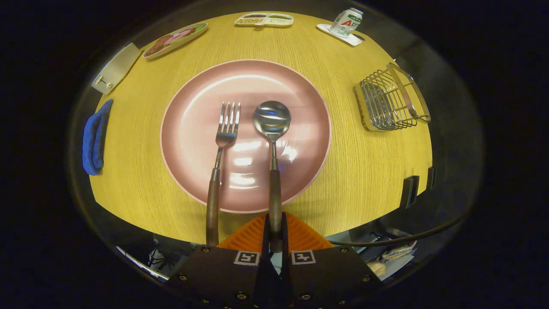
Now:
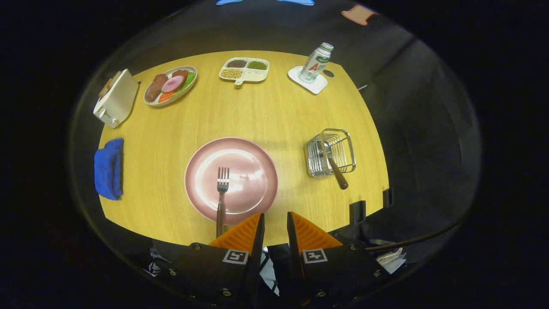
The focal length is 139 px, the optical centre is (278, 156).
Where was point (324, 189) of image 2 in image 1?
[382, 152]
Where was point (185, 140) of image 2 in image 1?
[181, 79]
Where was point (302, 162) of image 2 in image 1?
[354, 107]
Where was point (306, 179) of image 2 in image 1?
[361, 133]
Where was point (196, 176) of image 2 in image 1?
[182, 121]
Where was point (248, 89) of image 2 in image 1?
[271, 31]
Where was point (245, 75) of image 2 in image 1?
[266, 22]
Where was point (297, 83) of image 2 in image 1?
[329, 34]
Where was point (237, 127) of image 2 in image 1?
[258, 57]
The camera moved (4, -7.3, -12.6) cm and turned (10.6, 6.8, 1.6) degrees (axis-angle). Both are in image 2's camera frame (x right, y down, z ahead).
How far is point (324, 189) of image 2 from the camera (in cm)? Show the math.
In image 1: (382, 152)
Lens distortion: too large to triangulate
Estimated depth ~ 33.7 cm
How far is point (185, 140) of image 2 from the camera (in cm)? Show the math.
In image 1: (181, 79)
Lens distortion: too large to triangulate
Estimated depth ~ 28.2 cm
